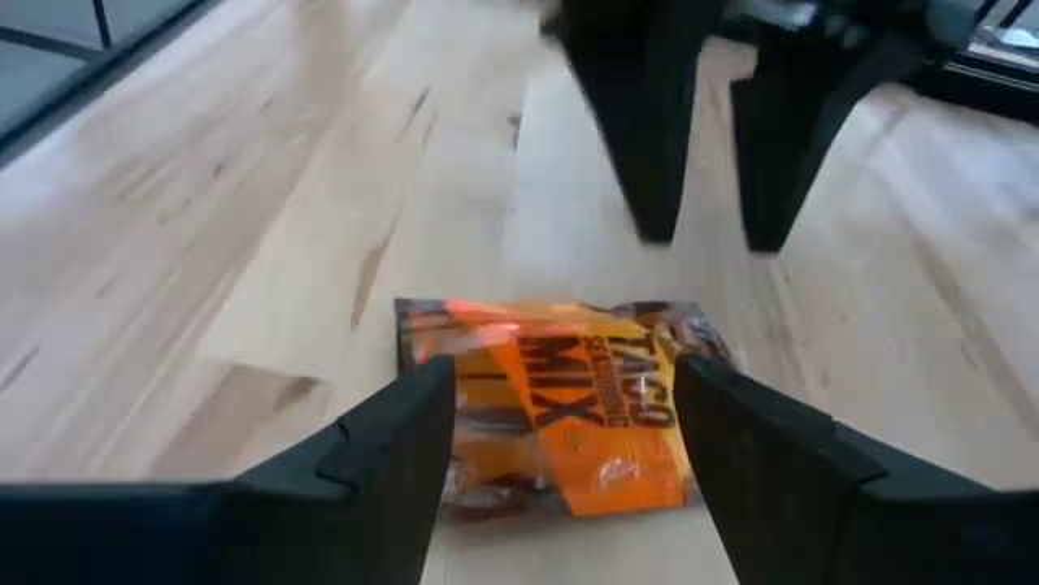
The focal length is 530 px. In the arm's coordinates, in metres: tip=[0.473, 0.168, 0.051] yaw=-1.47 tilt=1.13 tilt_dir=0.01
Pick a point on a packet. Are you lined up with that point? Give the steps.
Packet: pixel (569, 436)
Where the gripper would land if lowered vertically: (527, 476)
Error right in the picture ≈ 0.011 m
Error up in the picture ≈ 0.011 m
Picture right, in the arm's axes = (cos(yaw), sin(yaw)) = (cos(-1.47), sin(-1.47)) = (0.101, -0.995)
Picture up, in the arm's axes = (-sin(yaw), cos(yaw)) = (0.995, 0.101)
Move = error right × picture right + error up × picture up = 0.011 × (0.101, -0.995) + 0.011 × (0.995, 0.101) = (0.012, -0.010) m
Goal = tip + move = (0.473, 0.168) + (0.012, -0.010) = (0.485, 0.158) m
Distance to move = √(0.012² + (-0.010)²) = 0.016 m
Lined up (within 0.02 m)? 0.016 < 0.02, so yes
